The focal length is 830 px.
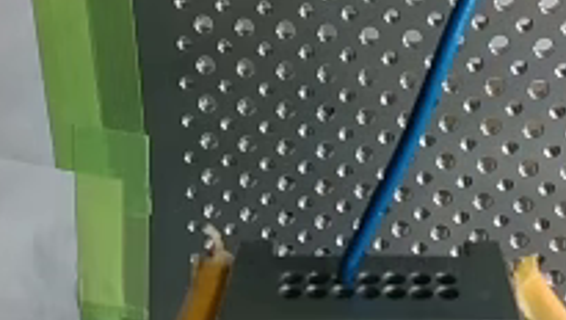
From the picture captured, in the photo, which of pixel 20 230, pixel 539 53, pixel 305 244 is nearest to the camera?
pixel 539 53

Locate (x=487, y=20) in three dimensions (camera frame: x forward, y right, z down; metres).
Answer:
(0.373, 0.093, -0.064)

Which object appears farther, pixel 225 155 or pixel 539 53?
pixel 225 155

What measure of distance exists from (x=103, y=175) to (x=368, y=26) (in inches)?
6.40

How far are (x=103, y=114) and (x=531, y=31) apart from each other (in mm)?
215

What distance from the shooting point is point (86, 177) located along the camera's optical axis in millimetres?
448

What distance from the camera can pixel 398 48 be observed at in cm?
38.5

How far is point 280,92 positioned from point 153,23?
0.069m

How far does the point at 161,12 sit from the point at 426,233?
0.170 m

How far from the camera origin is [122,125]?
0.432 metres

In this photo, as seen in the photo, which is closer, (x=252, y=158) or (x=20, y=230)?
(x=252, y=158)

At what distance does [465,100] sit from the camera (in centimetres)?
38.8

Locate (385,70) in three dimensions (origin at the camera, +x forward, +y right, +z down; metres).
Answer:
(0.391, 0.048, -0.043)

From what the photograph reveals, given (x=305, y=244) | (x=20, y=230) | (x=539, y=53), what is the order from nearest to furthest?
(x=539, y=53) < (x=305, y=244) < (x=20, y=230)

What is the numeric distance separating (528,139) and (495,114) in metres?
0.020

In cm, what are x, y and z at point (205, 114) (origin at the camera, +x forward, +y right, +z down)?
(42.0, -3.8, -2.3)

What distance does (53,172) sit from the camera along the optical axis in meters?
0.453

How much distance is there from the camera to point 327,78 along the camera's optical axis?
401 mm

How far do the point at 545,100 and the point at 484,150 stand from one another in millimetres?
37

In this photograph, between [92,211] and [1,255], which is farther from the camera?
[1,255]

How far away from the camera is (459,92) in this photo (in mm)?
387

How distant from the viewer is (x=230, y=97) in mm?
413

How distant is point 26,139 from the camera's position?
449 mm
